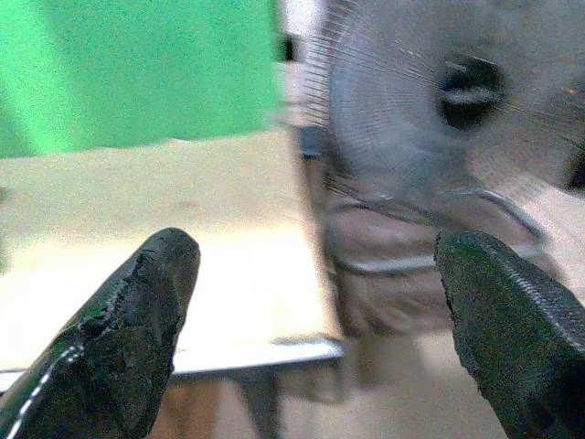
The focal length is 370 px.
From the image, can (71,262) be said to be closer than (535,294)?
No

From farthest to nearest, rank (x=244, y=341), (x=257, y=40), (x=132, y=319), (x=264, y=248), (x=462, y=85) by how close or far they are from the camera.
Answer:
(x=462, y=85)
(x=257, y=40)
(x=264, y=248)
(x=244, y=341)
(x=132, y=319)

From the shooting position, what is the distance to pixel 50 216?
0.381 metres

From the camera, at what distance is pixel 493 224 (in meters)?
0.661

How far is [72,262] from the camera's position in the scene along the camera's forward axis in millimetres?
311

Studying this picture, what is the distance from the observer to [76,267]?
30.6 centimetres

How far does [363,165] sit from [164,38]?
1.307 feet

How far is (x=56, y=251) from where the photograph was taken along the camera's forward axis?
0.328 m

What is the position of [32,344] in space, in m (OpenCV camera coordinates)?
(-0.174, 0.086, 0.243)

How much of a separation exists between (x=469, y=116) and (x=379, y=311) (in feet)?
1.330

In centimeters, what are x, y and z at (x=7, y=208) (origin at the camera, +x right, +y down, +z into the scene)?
(-31.7, -0.7, 40.6)

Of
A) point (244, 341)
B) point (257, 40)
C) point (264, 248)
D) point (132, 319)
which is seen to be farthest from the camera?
point (257, 40)

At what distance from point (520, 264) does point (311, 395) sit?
85.6 cm

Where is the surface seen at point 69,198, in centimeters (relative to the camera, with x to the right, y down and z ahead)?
(-25.3, -1.9, 41.2)

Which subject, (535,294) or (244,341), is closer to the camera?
(535,294)

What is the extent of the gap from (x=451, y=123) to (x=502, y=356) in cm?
55.3

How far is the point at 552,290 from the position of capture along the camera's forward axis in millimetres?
67

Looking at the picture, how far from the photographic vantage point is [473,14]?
1.654ft

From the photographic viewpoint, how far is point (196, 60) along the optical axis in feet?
1.514

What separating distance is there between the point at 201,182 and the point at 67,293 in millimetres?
176

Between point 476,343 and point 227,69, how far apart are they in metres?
0.461

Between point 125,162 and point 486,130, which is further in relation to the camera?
point 486,130

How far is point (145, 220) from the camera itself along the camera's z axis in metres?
0.356
